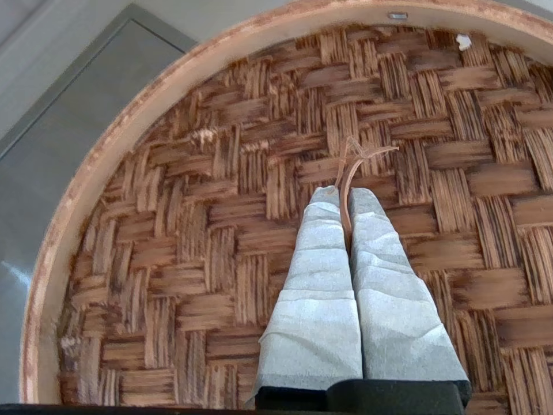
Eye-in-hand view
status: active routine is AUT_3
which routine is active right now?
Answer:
AUT_3
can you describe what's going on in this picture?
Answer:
a gripper with two fingers wrapped in pale, wrinkled material is reaching over a round, brown woven object with a lighter rim. a thin frayed strand sits between the fingertips. a plain grey surface shows in the upper left.
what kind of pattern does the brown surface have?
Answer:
it has a woven, basket-like pattern of strips crossing over and under each other.
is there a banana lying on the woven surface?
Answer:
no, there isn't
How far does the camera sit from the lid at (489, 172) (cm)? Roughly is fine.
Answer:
Its depth is about 16 cm.
